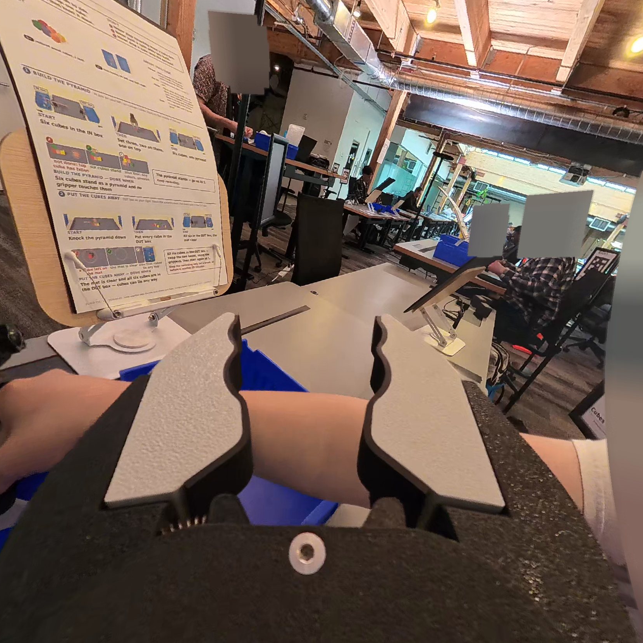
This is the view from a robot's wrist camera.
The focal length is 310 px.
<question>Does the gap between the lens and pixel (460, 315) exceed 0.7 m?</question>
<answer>yes</answer>
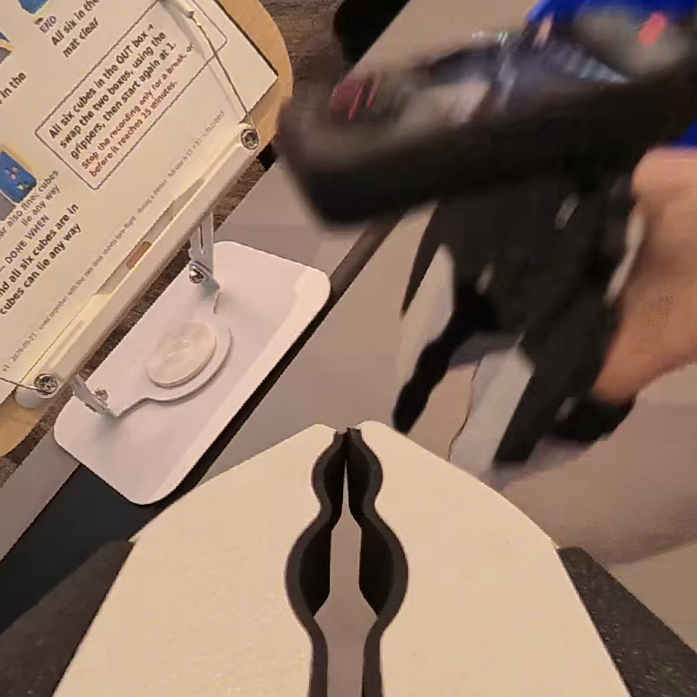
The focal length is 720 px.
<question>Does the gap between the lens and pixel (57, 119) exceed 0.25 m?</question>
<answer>yes</answer>
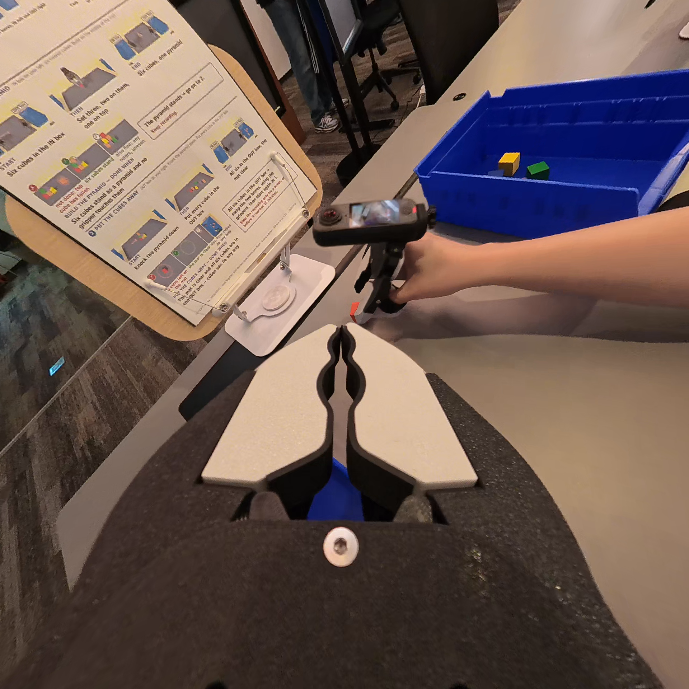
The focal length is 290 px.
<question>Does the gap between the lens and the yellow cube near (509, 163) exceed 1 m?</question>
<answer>no</answer>
